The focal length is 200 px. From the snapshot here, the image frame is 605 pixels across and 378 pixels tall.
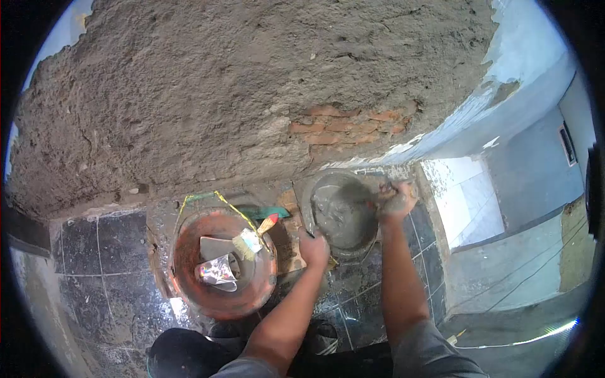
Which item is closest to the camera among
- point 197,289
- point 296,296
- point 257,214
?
point 296,296

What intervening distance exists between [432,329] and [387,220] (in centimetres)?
25.3

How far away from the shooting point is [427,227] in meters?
1.022

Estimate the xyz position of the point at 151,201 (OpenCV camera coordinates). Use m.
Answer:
(-0.562, 0.041, 0.556)

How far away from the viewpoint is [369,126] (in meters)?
0.611

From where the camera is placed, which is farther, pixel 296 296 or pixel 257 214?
pixel 257 214

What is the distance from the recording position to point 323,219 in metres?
0.618

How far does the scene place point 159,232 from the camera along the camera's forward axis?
529 mm

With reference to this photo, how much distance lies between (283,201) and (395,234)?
0.452m

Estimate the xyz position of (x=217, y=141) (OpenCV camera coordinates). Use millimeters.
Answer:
(-213, -120, 435)

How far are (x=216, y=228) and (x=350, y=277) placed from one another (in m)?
0.548

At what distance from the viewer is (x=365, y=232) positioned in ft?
2.074

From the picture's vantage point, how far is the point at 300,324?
1.053 feet

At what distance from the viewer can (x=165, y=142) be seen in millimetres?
345

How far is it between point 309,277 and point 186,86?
0.456m

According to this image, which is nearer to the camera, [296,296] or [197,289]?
[296,296]

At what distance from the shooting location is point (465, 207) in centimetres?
121.4

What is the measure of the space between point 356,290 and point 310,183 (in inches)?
19.52

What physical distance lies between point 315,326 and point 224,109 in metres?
0.731

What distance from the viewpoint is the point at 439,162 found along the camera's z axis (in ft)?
4.030

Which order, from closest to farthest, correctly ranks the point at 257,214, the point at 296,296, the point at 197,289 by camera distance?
the point at 296,296, the point at 197,289, the point at 257,214

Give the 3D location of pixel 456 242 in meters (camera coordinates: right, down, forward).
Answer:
(1.064, 0.361, 1.017)
